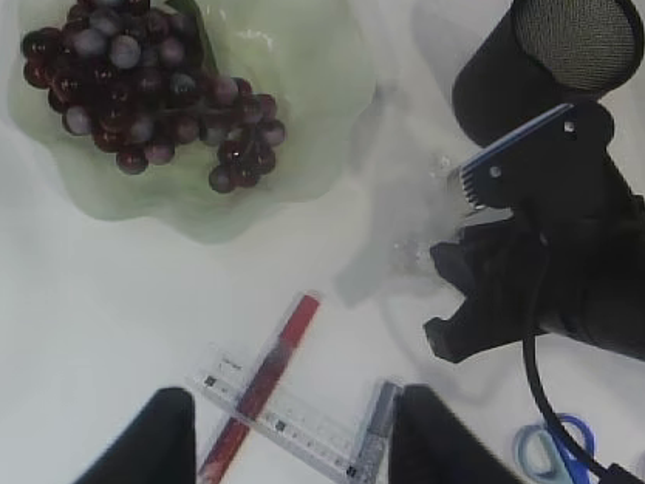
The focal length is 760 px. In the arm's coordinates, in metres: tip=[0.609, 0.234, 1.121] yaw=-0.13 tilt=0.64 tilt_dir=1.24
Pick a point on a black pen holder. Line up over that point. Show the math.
Black pen holder: pixel (543, 50)
Where the gripper would land: (198, 440)
Gap right in the picture ≈ 0.207 m
Gap up in the picture ≈ 0.242 m
Picture right, in the arm's axes = (cos(yaw), sin(yaw)) = (cos(-0.13), sin(-0.13)) = (0.992, -0.130)
Picture up, in the arm's axes = (-sin(yaw), cos(yaw)) = (0.130, 0.992)
Move = gap right · picture right + gap up · picture up = 0.207 · (0.992, -0.130) + 0.242 · (0.130, 0.992) = (0.237, 0.213) m
Target = tip + move = (0.609, 0.234) + (0.237, 0.213) = (0.846, 0.447) m
Distance to move = √(0.237² + 0.213²) = 0.319 m
Lined up already (within 0.02 m)? 0.319 ≥ 0.02, so no
